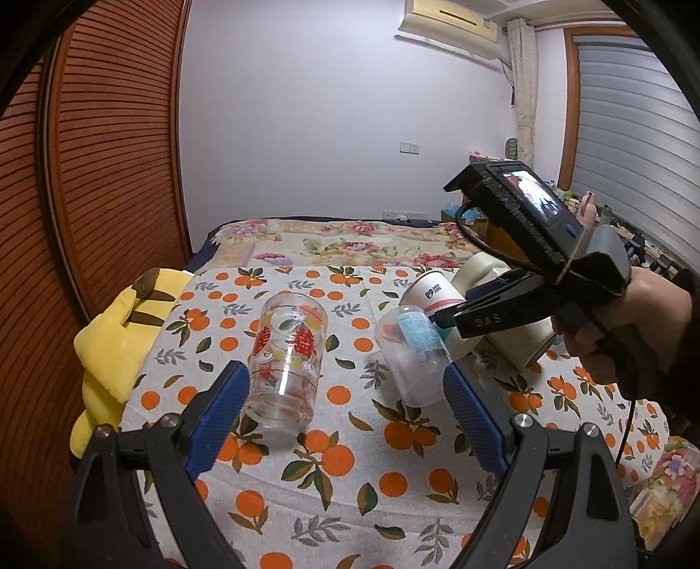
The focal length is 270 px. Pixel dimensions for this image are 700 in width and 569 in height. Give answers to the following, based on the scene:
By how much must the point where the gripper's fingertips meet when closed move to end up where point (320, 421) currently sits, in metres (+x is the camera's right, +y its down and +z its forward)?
(-0.023, 0.071, 0.069)

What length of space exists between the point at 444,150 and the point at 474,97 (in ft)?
2.04

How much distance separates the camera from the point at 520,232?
13.2cm

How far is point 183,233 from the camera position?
3.430ft

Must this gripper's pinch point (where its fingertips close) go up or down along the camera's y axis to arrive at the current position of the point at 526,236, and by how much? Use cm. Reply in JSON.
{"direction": "up", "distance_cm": 6.6}

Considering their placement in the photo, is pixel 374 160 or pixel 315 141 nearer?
pixel 315 141

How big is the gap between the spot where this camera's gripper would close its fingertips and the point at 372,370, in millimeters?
131

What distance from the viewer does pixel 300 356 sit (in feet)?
0.62

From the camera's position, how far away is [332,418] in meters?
0.20

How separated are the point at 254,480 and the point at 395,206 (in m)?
2.28

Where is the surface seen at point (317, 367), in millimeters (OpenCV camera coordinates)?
(-24, 59, 202)

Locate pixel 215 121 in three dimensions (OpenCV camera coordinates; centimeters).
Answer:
(-100.4, -127.8, 154.7)

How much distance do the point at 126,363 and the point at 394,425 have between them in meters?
0.38

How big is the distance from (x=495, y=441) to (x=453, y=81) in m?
2.51

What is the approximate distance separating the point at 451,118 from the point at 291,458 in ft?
8.03

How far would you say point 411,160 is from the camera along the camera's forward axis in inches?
78.32

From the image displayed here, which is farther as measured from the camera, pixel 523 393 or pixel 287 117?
pixel 287 117

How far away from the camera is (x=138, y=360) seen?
0.30m

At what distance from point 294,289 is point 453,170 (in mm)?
2248

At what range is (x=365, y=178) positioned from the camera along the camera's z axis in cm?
203.3

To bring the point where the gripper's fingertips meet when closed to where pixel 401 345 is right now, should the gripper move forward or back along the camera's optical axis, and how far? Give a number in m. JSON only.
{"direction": "forward", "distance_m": 0.091}

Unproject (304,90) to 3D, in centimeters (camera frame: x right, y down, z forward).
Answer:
(-32.3, -147.3, 155.4)

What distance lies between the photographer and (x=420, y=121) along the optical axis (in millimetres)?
1805

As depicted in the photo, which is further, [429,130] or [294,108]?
[429,130]

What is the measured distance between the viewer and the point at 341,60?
4.753 feet

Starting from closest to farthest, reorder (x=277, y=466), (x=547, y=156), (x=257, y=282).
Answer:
(x=277, y=466) → (x=257, y=282) → (x=547, y=156)

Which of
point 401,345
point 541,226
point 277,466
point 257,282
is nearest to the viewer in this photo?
point 541,226
